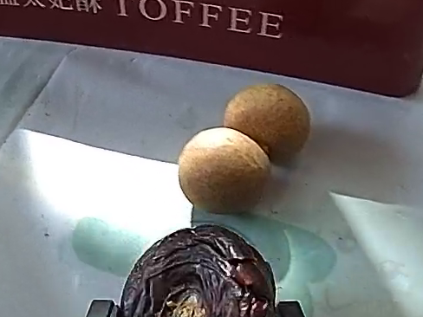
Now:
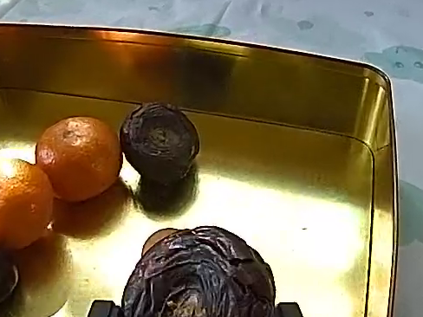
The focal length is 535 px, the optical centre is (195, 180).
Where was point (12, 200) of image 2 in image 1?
out of view
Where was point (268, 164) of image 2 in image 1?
out of view
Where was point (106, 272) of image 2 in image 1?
out of view
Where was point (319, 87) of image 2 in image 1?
out of view
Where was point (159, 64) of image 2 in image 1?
out of view
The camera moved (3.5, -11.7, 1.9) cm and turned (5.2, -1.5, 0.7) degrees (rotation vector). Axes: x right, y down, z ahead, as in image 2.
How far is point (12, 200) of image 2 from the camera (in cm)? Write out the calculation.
In image 1: out of view, so can't triangulate
Estimated depth ≈ 21.3 cm
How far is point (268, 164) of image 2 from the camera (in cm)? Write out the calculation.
In image 1: out of view, so can't triangulate
Estimated depth ≈ 26.9 cm
